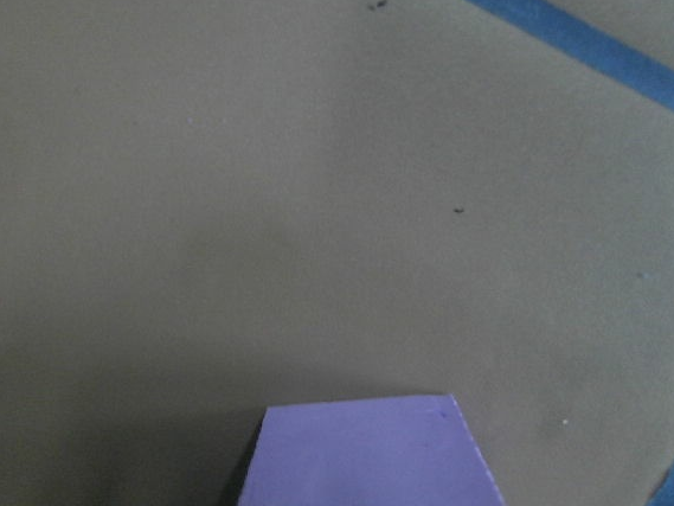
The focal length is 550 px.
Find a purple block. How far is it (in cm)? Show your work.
Location: (387, 469)
Edges: (249, 469), (487, 469)
Apparent span = 487 - 249 = 238 px
True span ≈ 5.9 cm
Depth = focal length · true span / apparent span = 550 · 5.9 / 238 = 13.6 cm
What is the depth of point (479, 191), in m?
0.162
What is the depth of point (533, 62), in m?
0.155
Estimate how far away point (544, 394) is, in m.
0.174
